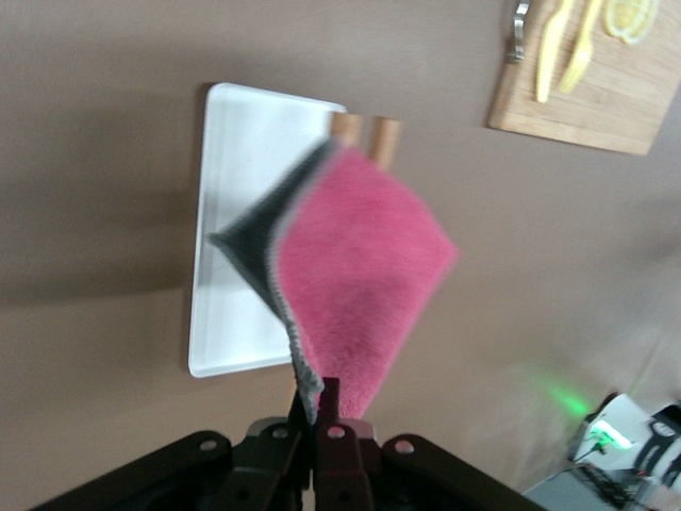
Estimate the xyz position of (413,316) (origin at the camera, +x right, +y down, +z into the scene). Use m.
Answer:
(0.034, 0.028, 0.204)

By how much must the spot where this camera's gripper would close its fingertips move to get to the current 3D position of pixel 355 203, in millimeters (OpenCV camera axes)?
(16, -88, 28)

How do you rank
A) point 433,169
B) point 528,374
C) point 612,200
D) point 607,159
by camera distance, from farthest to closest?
point 528,374, point 612,200, point 607,159, point 433,169

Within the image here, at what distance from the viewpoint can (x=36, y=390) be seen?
0.983 ft

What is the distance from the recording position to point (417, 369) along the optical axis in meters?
0.541

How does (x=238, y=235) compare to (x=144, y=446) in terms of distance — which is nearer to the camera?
(x=238, y=235)

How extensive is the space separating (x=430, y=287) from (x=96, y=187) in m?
0.221

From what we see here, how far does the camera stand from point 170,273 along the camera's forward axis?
0.316m

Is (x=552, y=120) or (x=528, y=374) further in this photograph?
(x=528, y=374)

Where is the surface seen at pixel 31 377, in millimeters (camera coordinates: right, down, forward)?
(-225, 84, 294)

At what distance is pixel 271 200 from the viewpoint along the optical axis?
19.0 cm

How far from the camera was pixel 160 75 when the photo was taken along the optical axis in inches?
10.17

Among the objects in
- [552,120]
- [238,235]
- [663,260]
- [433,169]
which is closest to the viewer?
[238,235]

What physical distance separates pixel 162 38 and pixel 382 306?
21.1 cm

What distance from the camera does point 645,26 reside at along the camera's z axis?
456 mm

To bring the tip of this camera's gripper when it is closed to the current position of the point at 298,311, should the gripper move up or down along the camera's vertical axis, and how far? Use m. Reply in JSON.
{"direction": "up", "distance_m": 0.040}

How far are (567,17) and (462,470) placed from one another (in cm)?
44.6

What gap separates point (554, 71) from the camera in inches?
16.23

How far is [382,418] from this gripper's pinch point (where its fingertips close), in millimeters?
414

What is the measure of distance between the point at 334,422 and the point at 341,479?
0.111ft

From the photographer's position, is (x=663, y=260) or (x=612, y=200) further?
(x=663, y=260)

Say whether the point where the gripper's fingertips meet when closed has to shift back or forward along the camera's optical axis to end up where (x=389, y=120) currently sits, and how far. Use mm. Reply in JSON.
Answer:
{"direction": "forward", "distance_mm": 69}

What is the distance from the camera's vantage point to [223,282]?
1.112 ft

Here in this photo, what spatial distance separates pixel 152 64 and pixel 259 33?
73 millimetres

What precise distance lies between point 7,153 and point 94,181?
4.4 cm

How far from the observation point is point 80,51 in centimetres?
23.3

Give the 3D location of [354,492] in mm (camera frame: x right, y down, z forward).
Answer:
(2, 50, 87)
